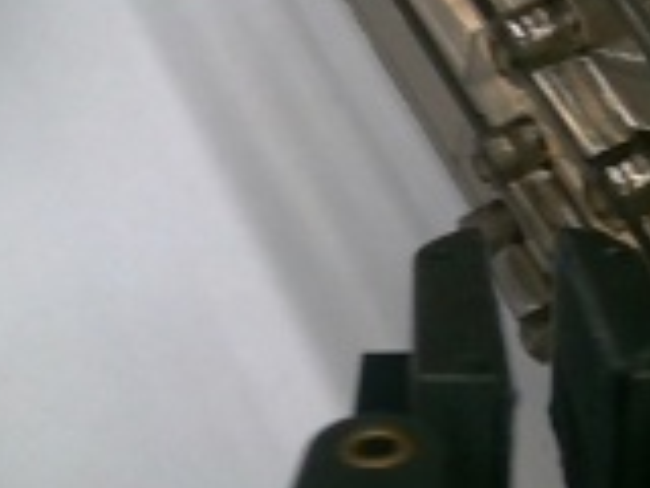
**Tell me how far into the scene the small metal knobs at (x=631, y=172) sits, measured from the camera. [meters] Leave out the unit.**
0.09

